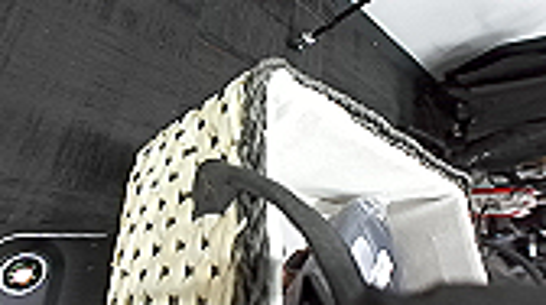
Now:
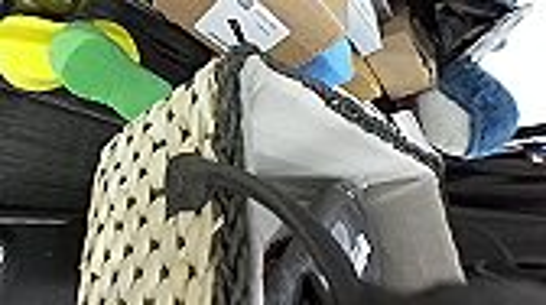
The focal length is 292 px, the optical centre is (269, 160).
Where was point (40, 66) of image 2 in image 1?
out of view
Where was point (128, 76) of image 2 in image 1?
out of view
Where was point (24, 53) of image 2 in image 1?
out of view
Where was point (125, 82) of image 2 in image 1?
out of view
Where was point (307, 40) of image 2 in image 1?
out of view
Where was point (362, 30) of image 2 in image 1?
out of view
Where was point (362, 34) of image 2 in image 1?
out of view
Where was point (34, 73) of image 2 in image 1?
out of view
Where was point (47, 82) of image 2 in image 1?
out of view
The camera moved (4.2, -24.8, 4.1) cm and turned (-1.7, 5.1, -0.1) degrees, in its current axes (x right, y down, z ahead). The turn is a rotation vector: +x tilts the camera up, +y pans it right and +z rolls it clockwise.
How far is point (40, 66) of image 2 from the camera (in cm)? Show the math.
Match in image 1: out of view, so can't triangulate
Estimated depth ~ 48.6 cm
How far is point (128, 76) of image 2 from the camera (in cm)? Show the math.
Match in image 1: out of view, so can't triangulate
Estimated depth ~ 52.7 cm
